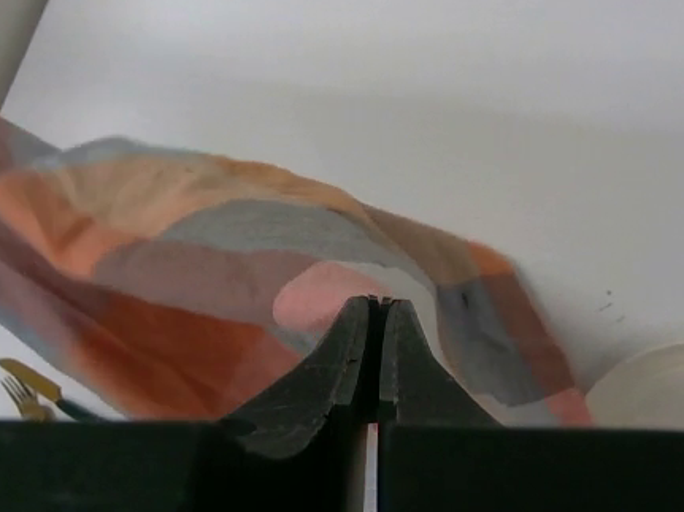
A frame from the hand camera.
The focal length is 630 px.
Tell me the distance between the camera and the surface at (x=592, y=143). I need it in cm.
About 49.8 centimeters.
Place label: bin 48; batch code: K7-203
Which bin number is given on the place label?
Bin 48
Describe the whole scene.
A rumpled cloth with orange, pink, grey and brownish patches lies across a white surface. A fork and another utensil are partly visible at the lower left, and a pale rounded object is at the lower right. A dark gripper reaches in from the bottom.
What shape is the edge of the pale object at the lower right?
Its edge is curved, like part of a circle.
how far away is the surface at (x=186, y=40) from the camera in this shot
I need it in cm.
About 74.5 centimeters.
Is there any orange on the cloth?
Yes, the cloth has orange patches.
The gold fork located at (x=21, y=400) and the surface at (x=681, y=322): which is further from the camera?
The gold fork located at (x=21, y=400).
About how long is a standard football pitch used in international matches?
It is about 100 to 110 metres long.
